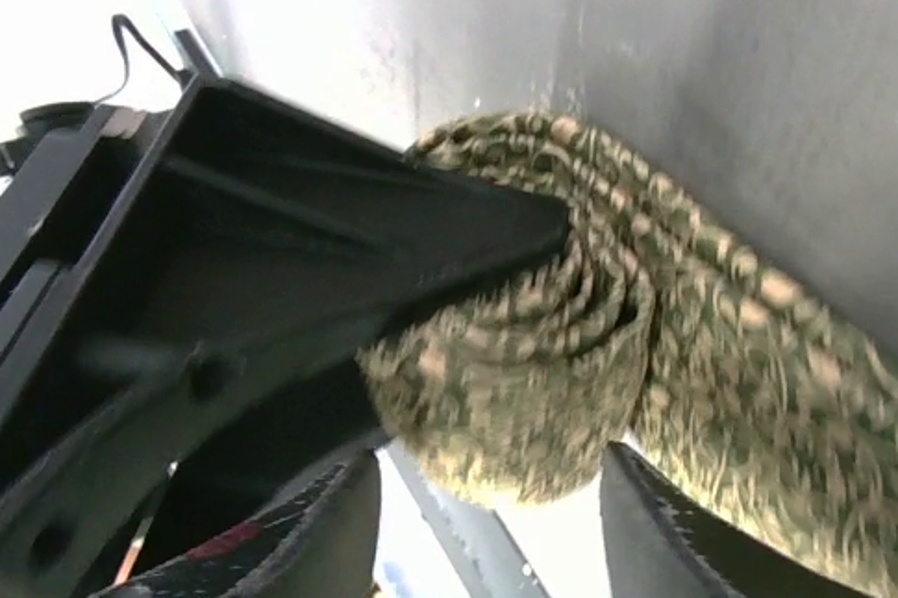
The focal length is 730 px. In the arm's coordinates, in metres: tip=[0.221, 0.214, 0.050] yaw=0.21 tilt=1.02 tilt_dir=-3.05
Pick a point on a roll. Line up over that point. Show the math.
Roll: pixel (510, 373)
Where the gripper would land: (490, 458)
Offset right in the picture ≈ -0.002 m
Offset up in the picture ≈ 0.021 m
Picture right, in the arm's axes = (cos(yaw), sin(yaw)) = (cos(0.21), sin(0.21)) = (0.978, 0.208)
Picture up, in the arm's axes = (-sin(yaw), cos(yaw)) = (-0.208, 0.978)
Move = offset right * picture right + offset up * picture up = -0.002 * (0.978, 0.208) + 0.021 * (-0.208, 0.978) = (-0.006, 0.020) m
Goal = tip + move = (0.221, 0.214) + (-0.006, 0.020) = (0.215, 0.234) m
Length of the move = sqrt((-0.006)^2 + 0.020^2) = 0.021 m
Lined up already (within 0.02 m)? 0.021 >= 0.02, so no
